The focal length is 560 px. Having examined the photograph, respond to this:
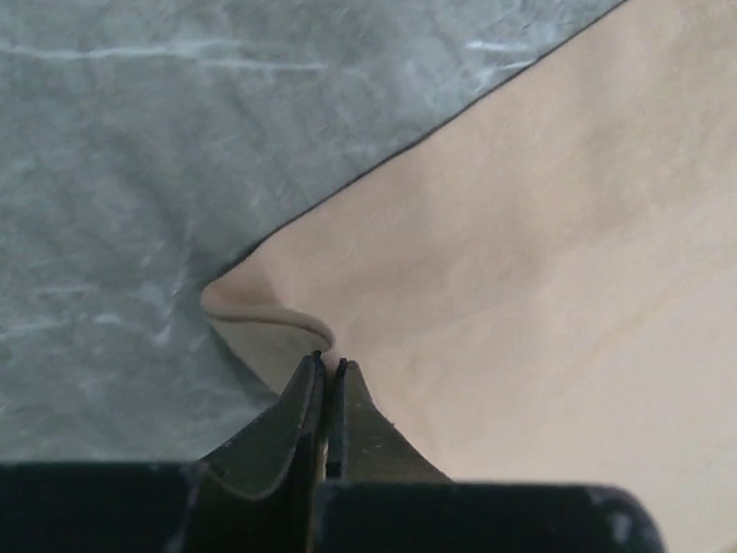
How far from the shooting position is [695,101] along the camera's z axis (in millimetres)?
235

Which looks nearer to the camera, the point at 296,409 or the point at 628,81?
the point at 296,409

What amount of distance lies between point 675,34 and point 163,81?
18.7 cm

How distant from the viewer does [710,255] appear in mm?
294

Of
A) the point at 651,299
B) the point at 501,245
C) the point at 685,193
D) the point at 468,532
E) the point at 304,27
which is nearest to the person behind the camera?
the point at 468,532

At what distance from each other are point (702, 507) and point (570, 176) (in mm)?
397

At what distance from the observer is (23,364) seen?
0.17 meters

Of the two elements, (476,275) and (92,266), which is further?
(476,275)

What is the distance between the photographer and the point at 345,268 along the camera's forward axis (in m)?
0.20

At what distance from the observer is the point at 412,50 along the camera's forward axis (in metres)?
0.17

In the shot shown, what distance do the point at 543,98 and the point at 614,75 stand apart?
3.2 cm

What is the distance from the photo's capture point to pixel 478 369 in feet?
0.86

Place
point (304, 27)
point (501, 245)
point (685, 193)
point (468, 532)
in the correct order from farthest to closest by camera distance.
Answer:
point (685, 193), point (501, 245), point (304, 27), point (468, 532)

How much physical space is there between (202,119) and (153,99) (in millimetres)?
14

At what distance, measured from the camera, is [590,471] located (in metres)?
0.36

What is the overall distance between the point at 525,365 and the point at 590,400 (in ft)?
0.22

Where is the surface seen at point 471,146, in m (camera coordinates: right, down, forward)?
(0.037, -0.046, 0.200)

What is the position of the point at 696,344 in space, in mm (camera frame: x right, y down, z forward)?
(198, 41, 333)

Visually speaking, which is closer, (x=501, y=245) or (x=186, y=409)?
(x=186, y=409)

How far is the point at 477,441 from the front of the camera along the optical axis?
0.29 meters

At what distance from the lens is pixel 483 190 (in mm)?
211

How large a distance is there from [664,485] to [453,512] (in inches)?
18.35

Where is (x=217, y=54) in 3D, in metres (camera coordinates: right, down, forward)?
(-0.041, -0.060, 0.153)
